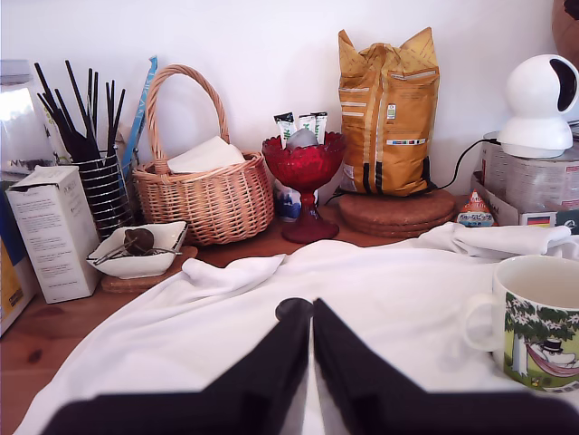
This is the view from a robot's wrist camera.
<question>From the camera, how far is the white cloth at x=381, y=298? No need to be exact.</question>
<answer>452 mm</answer>
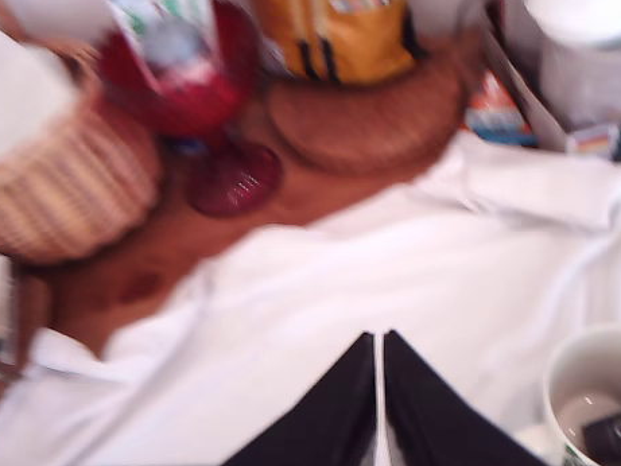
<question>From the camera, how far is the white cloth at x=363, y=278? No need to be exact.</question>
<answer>494 mm</answer>
